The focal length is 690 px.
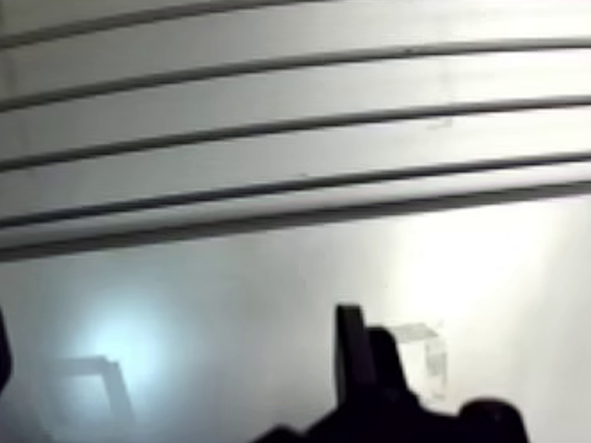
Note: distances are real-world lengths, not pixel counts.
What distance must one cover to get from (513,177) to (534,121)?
51mm

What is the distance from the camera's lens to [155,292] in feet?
1.855

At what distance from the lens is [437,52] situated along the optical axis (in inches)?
20.39

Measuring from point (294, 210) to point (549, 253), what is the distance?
0.230 meters

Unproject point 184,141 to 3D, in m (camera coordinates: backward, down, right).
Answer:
(-0.533, -0.063, -0.088)

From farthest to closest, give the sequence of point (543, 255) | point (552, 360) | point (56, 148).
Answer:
point (552, 360)
point (543, 255)
point (56, 148)

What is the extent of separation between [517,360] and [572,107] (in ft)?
0.804

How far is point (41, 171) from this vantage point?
1.738 feet

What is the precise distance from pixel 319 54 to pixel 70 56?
0.192 metres

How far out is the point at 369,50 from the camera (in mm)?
513

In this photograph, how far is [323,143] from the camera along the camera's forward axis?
21.14 inches

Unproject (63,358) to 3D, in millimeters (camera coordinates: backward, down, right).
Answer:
(-585, 123, -210)

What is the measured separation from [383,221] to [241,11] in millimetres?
202

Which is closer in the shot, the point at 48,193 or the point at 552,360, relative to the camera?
the point at 48,193

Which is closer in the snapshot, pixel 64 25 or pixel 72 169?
pixel 64 25

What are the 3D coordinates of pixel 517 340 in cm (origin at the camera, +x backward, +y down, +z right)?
(-61.3, 11.1, 20.9)

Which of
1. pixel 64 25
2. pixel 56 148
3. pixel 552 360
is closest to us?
pixel 64 25

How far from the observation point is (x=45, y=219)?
549mm

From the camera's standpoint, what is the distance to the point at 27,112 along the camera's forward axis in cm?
51.0

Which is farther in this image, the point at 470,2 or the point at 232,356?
the point at 232,356

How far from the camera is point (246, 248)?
0.555 metres

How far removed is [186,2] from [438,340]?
35.8 centimetres

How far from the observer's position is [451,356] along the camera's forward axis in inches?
23.94
